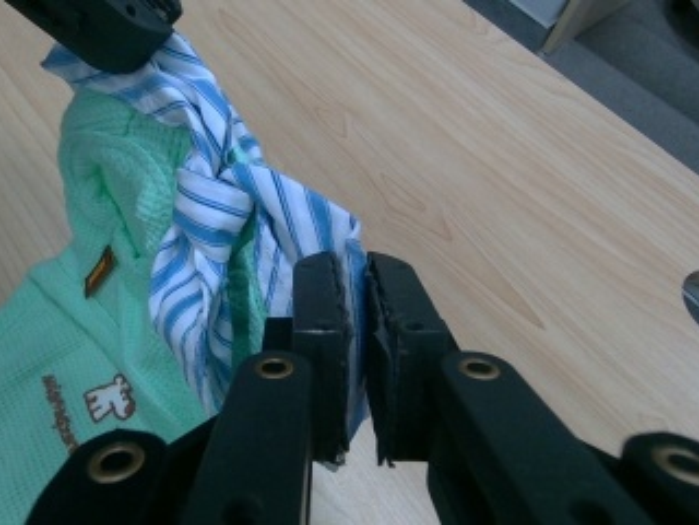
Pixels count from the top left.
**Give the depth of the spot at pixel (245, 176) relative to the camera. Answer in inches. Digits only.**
3.9

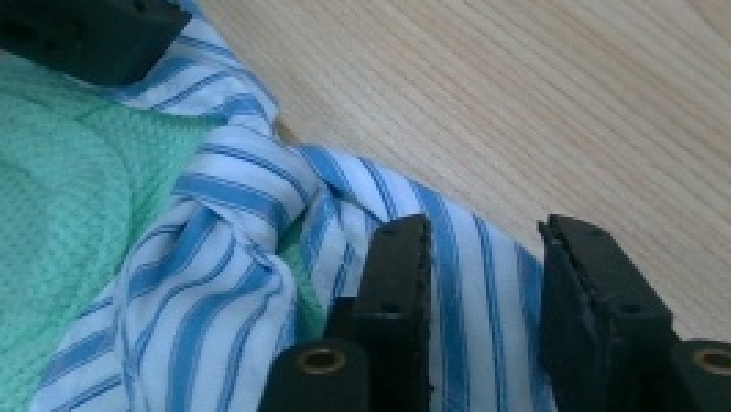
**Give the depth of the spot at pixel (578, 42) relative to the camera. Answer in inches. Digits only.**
5.3

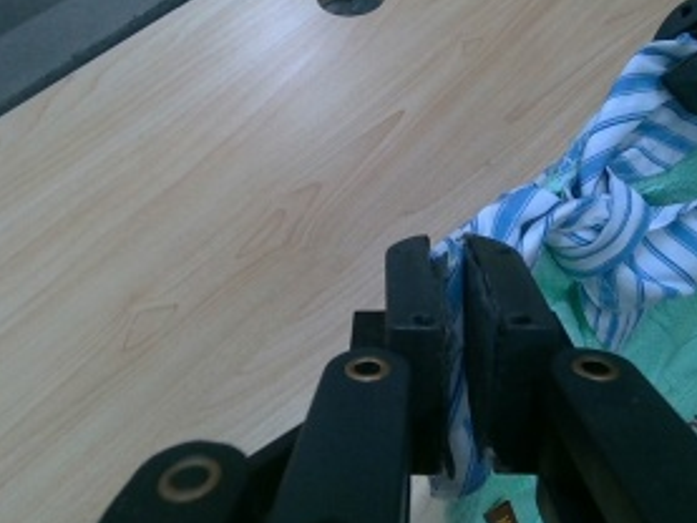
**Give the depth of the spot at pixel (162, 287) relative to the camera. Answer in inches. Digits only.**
11.2

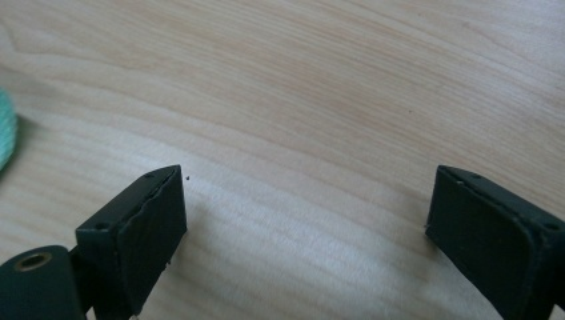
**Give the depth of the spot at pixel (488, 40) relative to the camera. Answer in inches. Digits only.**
5.3

